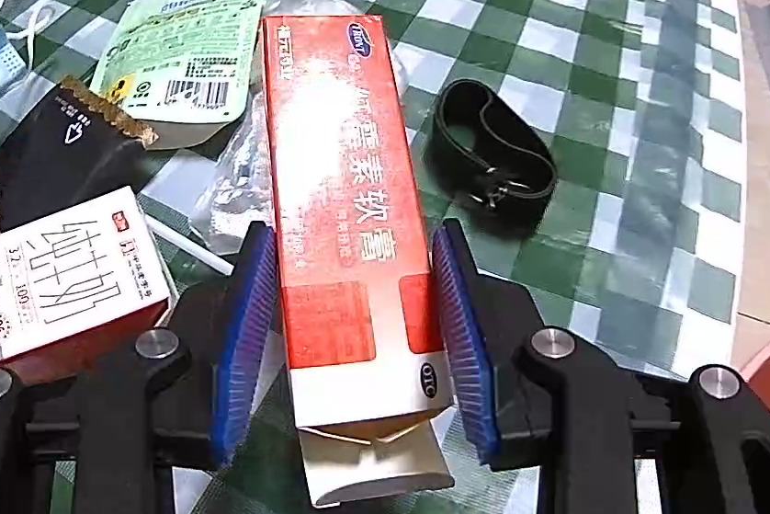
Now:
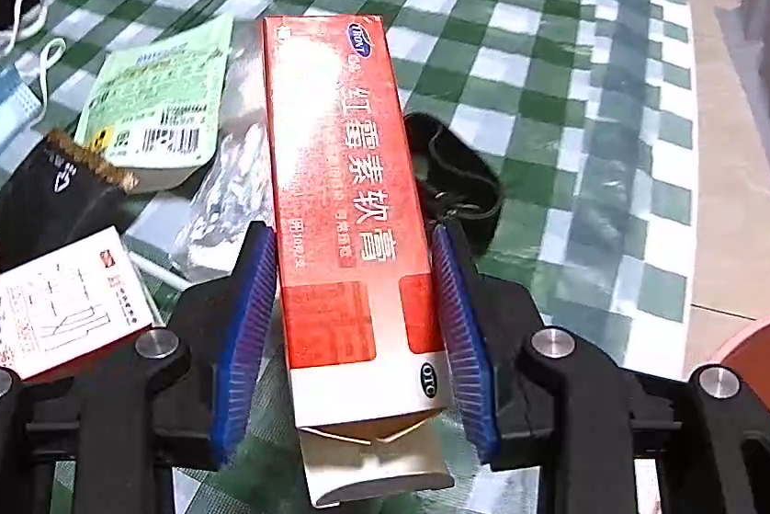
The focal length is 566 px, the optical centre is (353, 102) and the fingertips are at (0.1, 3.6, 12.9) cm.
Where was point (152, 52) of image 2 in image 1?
[180, 0]
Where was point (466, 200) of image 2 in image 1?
[518, 178]
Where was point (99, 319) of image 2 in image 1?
[108, 290]
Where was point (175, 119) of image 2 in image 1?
[203, 71]
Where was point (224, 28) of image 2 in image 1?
out of view
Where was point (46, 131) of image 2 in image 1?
[58, 79]
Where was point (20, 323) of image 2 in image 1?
[19, 290]
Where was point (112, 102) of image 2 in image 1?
[133, 50]
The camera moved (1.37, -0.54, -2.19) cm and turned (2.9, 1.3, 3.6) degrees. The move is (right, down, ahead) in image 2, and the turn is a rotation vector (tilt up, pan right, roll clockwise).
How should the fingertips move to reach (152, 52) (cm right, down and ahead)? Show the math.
Match in image 1: (180, 0)
Lens distortion: too large to triangulate
Depth by eye ≈ 33.6 cm
Right of the camera ≈ -12.5 cm
Down from the camera ≈ -3.1 cm
Offset = (right, down, depth) - fingertips = (-12.5, -3.1, 33.6) - (0.1, 3.6, 12.9) = (-12.6, -6.7, 20.7) cm
Is that point where the fingertips would close? no
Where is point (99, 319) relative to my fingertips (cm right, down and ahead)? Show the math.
Match in image 1: (108, 290)
Lens distortion: too large to triangulate
Depth by eye ≈ 17.6 cm
Right of the camera ≈ -9.1 cm
Down from the camera ≈ 7.7 cm
Offset = (right, down, depth) - fingertips = (-9.1, 7.7, 17.6) - (0.1, 3.6, 12.9) = (-9.2, 4.1, 4.7) cm
Is that point where the fingertips would close? no
